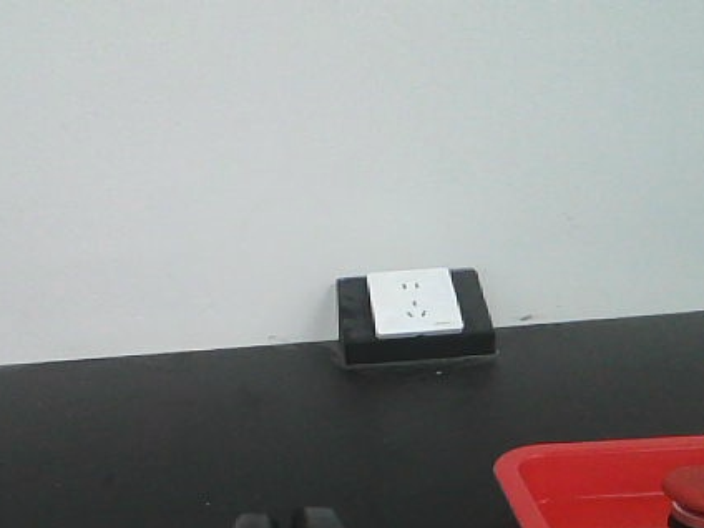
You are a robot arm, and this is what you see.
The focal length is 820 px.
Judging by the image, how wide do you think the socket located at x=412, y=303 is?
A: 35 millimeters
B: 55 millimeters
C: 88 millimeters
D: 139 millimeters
C

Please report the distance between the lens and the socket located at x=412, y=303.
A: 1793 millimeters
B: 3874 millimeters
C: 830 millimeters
C

